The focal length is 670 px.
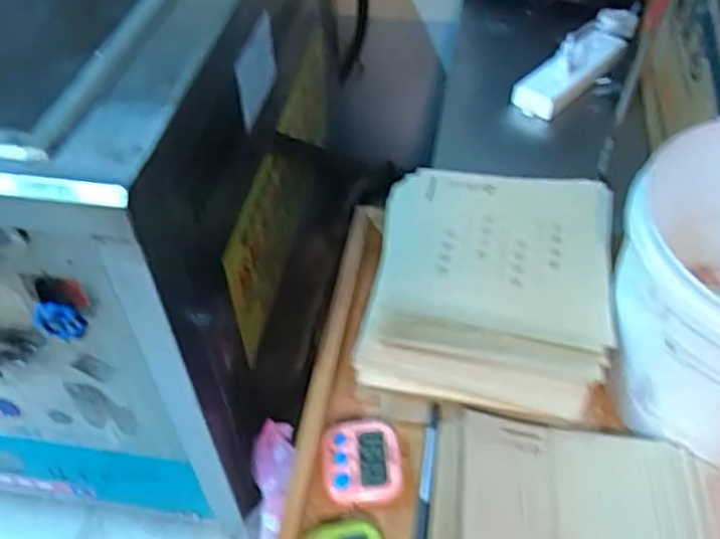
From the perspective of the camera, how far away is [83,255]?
65.0cm

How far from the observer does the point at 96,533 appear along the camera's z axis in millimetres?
1335

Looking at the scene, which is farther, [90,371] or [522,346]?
[90,371]

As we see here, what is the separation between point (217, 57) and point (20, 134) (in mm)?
219

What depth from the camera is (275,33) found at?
38.66 inches

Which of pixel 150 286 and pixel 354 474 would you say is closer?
pixel 354 474

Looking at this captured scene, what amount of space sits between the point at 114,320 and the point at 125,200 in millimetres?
200

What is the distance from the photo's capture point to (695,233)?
0.587 metres

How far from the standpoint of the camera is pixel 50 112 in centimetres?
64.6

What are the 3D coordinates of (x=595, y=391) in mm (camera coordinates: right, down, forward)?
(204, 106, 582)

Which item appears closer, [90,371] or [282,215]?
[90,371]

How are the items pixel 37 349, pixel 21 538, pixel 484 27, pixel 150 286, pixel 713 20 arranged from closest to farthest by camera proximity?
pixel 713 20
pixel 150 286
pixel 37 349
pixel 484 27
pixel 21 538

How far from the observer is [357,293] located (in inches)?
24.17

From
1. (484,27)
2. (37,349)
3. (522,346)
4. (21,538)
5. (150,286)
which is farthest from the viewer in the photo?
(21,538)

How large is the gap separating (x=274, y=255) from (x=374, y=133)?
2.388ft

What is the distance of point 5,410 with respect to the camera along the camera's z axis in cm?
97.4

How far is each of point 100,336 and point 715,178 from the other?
0.645 metres

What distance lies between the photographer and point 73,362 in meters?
0.829

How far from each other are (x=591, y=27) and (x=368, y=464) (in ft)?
2.353

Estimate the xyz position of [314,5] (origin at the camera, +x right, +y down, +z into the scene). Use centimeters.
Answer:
(-7.9, -45.4, 115.6)

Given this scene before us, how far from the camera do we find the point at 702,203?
565 millimetres

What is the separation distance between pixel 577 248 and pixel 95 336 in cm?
53.7

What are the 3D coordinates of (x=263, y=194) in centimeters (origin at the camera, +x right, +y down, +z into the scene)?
(-14.3, -11.2, 100.1)
